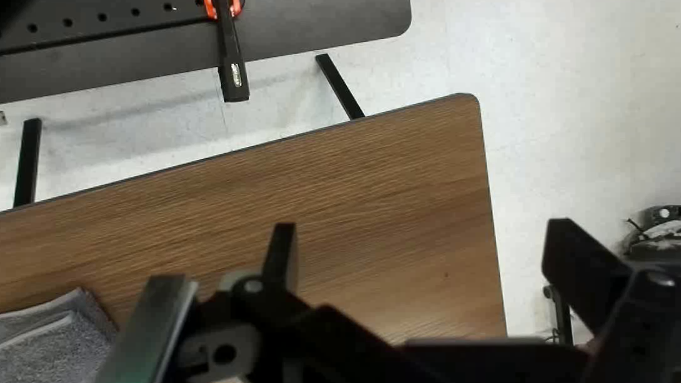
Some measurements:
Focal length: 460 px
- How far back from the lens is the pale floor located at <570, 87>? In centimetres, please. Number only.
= 129.4
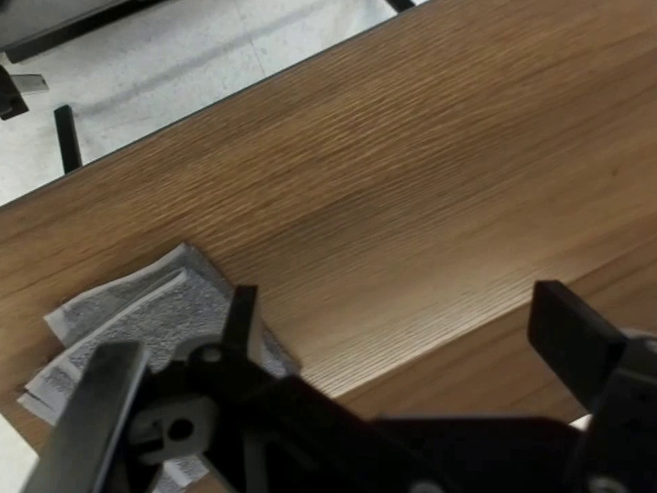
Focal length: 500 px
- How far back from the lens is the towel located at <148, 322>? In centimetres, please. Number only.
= 37.7
